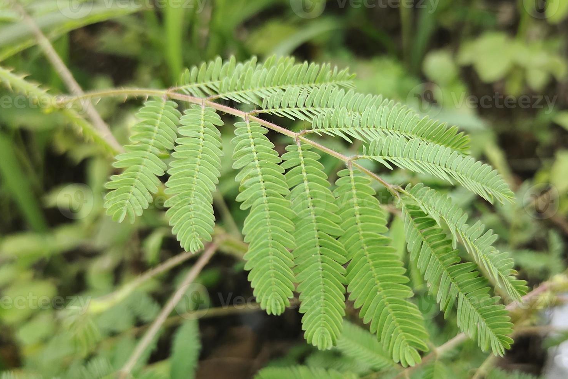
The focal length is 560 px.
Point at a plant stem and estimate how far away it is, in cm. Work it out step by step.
Location: (227, 111)
Edge pixels: (63, 98), (395, 190)
Size in the image = sqrt((395 - 63)^2 + (190 - 98)^2) = 345 px
True size ≈ 7.0 cm
Distance = focal length * true size / size in the image = 560 * 7.0 / 345 = 11.4 cm
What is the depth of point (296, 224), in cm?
10.6
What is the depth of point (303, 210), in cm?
10.6
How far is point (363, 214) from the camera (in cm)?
10.7
